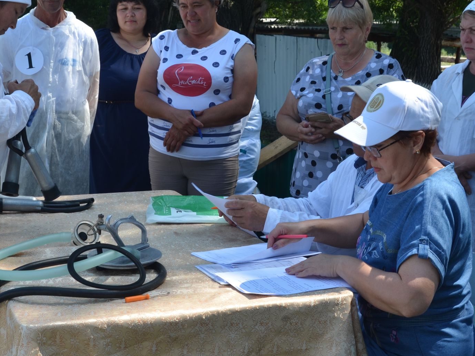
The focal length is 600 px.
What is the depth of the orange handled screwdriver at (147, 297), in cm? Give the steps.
Edge pixels: (124, 300), (169, 292)
True span across the line of sight: about 12.5 cm
Span in pixels = sqrt((169 - 124)^2 + (300 - 292)^2) = 46 px
Depth = focal length * true span / span in pixels = 600 * 12.5 / 46 = 163.0 cm
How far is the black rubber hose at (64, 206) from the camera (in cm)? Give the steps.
Edge pixels: (40, 207), (92, 204)
True span across the line of sight: about 22.5 cm
Span in pixels = sqrt((92 - 40)^2 + (207 - 204)^2) = 52 px
Depth = focal length * true span / span in pixels = 600 * 22.5 / 52 = 259.6 cm
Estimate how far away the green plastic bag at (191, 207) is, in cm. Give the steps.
Edge pixels: (146, 217), (224, 218)
True span across the line of sight: about 33.2 cm
Span in pixels = sqrt((224 - 146)^2 + (218 - 217)^2) = 78 px
Depth = focal length * true span / span in pixels = 600 * 33.2 / 78 = 255.4 cm
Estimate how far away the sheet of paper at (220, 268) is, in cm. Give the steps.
Edge pixels: (196, 267), (305, 258)
True span across the line of sight: about 35.3 cm
Span in pixels = sqrt((305 - 196)^2 + (267 - 258)^2) = 109 px
Depth = focal length * true span / span in pixels = 600 * 35.3 / 109 = 194.3 cm
